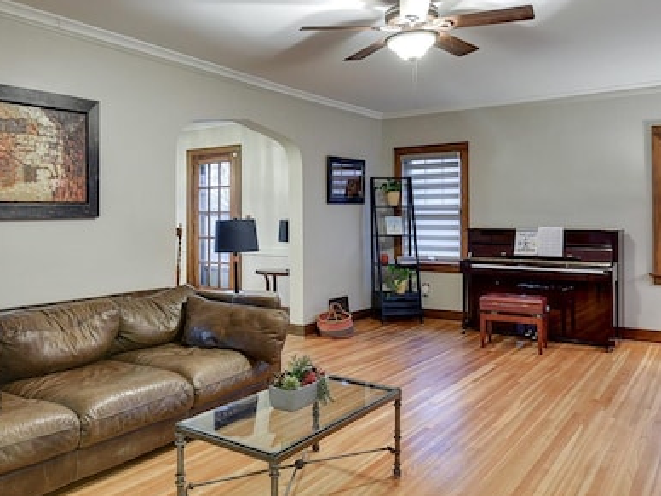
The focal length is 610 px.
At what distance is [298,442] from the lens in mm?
2413

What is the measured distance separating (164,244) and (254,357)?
1.29 meters

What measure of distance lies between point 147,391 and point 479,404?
226 centimetres

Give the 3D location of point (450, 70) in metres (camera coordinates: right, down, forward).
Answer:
(1.05, -1.56, 5.39)

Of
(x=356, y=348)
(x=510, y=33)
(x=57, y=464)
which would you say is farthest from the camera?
(x=356, y=348)

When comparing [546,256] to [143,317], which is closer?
[143,317]

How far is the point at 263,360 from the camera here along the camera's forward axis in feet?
12.8

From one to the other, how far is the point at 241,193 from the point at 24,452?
5778mm

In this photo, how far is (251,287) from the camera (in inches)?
317

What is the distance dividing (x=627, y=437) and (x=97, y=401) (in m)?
2.95

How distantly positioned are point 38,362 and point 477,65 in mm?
4094

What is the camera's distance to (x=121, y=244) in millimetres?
4250

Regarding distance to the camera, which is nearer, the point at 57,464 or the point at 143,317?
the point at 57,464

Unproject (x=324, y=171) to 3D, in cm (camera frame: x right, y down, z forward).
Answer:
(-7, -84, 664)

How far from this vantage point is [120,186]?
4212mm

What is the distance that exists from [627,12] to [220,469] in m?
3.63

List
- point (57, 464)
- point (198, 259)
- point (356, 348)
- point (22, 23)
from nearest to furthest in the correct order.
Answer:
point (57, 464) < point (22, 23) < point (356, 348) < point (198, 259)

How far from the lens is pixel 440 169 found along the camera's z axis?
7401 millimetres

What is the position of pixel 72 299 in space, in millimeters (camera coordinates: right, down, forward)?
(-1701, 336, 3906)

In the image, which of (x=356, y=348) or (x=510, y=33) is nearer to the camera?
(x=510, y=33)

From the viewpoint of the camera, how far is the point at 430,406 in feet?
13.7

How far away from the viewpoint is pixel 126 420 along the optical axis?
2964 mm

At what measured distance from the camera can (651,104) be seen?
612 cm
